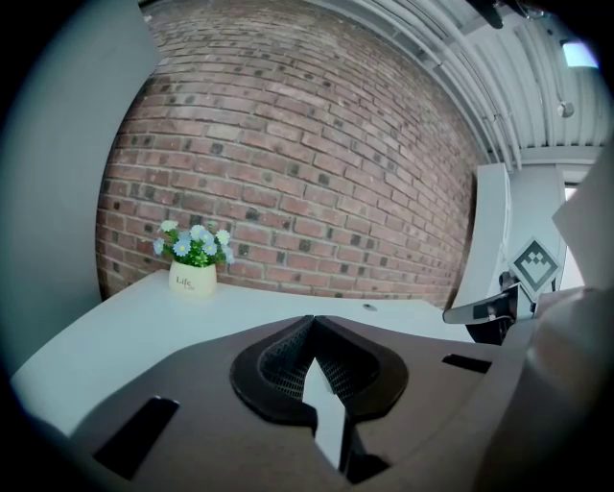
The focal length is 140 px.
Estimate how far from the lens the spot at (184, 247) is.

9.9 inches

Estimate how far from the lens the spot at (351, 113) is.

17.5 inches

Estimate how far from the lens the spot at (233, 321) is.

10.7 inches

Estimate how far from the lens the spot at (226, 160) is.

14.7 inches

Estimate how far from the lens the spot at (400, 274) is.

25.4 inches

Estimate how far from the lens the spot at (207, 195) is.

14.8 inches

